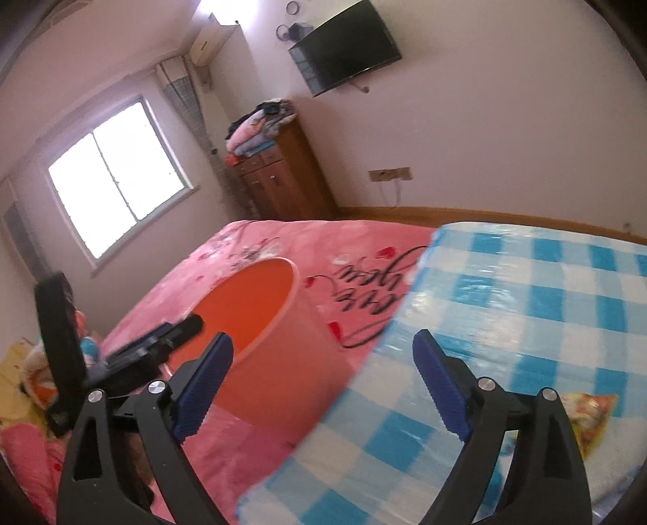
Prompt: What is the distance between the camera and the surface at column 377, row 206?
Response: Around 192.0 centimetres

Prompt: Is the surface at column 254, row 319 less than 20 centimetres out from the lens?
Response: No

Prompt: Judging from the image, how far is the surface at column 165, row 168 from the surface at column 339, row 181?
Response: Around 194.0 centimetres

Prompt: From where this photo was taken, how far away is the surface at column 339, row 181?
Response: Around 201.7 centimetres

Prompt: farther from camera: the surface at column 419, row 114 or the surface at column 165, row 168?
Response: The surface at column 165, row 168

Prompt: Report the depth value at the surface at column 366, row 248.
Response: Around 70.3 centimetres

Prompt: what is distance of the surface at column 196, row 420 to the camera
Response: Around 7.2 centimetres

